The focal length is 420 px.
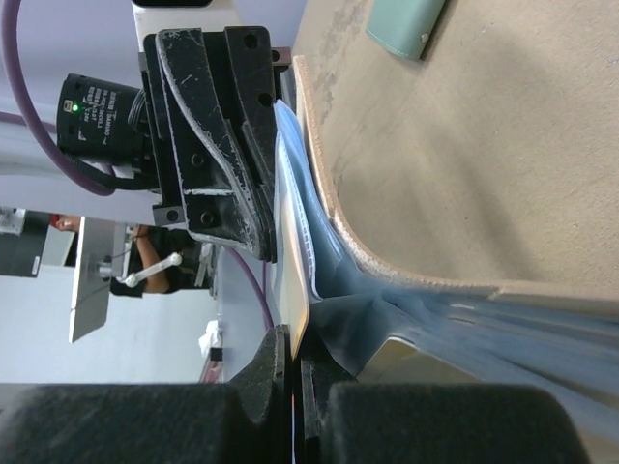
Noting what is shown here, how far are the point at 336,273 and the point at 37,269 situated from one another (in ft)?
4.581

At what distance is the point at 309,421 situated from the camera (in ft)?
0.239

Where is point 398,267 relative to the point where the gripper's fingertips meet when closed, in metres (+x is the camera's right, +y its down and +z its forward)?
(0.068, -0.013, 0.148)

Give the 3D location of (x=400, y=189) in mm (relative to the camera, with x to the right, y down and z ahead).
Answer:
(66, -30, 304)

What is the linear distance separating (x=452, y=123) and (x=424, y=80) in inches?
2.11

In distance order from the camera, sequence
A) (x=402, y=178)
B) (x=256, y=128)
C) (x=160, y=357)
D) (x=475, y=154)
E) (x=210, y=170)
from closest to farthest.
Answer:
(x=256, y=128) < (x=210, y=170) < (x=475, y=154) < (x=402, y=178) < (x=160, y=357)

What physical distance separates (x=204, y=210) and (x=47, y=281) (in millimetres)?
3540

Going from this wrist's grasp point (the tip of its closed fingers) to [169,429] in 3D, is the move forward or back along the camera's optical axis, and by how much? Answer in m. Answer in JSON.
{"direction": "back", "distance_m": 0.113}

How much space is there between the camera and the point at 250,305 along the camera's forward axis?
715 millimetres

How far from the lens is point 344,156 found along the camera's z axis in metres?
0.413

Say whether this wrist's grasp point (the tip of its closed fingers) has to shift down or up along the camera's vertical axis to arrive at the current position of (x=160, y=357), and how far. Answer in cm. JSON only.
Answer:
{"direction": "down", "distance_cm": 90.7}

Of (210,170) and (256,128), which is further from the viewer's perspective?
(210,170)

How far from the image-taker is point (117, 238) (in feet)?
4.507

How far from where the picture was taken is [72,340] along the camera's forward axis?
4.370 feet

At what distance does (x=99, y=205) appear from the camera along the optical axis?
1041 millimetres

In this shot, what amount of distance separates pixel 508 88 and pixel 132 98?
0.225m

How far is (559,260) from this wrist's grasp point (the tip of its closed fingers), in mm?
117

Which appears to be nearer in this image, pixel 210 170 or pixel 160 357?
pixel 210 170

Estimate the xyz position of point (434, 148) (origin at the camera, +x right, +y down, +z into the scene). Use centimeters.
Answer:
(8.0, -5.4, 27.1)

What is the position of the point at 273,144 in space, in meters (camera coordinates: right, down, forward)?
(-0.016, -0.038, 0.184)

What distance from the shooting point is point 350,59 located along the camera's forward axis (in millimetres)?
429

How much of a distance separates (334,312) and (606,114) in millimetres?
134

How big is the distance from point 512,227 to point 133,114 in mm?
233

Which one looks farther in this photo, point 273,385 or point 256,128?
point 256,128

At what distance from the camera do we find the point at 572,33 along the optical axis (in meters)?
0.184

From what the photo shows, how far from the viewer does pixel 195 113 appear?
18.8cm

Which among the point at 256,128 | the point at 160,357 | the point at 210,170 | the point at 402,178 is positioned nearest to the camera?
the point at 256,128
